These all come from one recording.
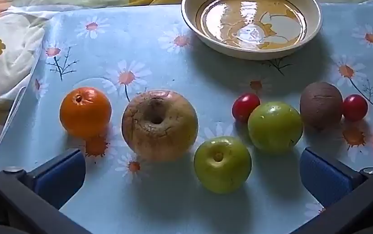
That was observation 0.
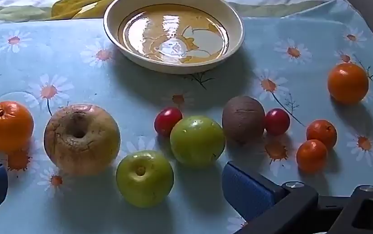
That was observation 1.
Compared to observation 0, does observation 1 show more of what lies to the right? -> yes
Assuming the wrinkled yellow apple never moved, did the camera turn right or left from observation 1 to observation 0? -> left
